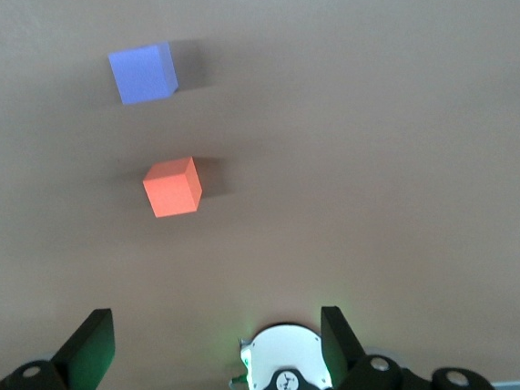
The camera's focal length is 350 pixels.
In gripper coordinates, the offset from the fingertips to the blue block located at <144, 73> is 10.0 centimetres left, 16.1 centimetres up and 27.2 centimetres forward.
The move that takes the tool tip to the orange block located at <172, 187>, in its own frame, is 8.0 centimetres left, 1.8 centimetres up and 32.8 centimetres forward.
